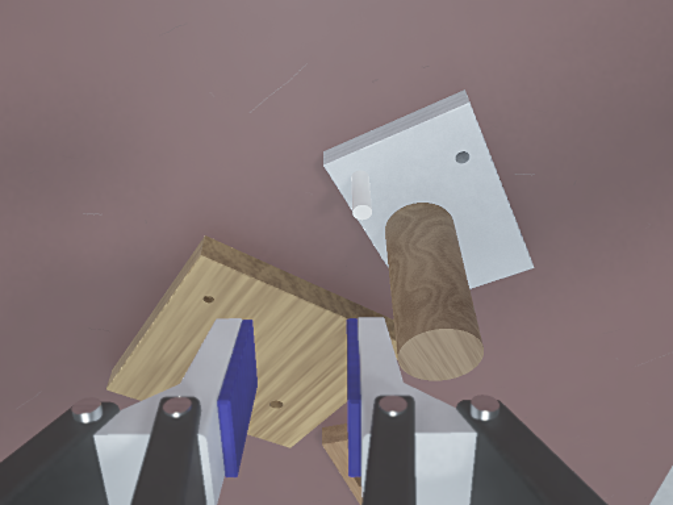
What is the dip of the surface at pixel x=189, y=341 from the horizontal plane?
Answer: about 0 degrees
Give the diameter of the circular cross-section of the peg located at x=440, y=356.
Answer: about 31 millimetres
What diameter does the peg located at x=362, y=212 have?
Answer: about 8 millimetres
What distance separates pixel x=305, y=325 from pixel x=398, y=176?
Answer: about 100 millimetres
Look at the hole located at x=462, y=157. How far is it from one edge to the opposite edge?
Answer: about 6 millimetres
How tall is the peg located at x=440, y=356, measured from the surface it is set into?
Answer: about 70 millimetres
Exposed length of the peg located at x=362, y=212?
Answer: about 23 millimetres
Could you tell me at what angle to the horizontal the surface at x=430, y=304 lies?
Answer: about 90 degrees
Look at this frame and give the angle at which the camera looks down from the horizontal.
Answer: about 47 degrees
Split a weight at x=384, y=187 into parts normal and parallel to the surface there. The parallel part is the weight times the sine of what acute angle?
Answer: about 0 degrees
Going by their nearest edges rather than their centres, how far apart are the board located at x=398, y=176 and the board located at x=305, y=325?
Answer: about 22 millimetres
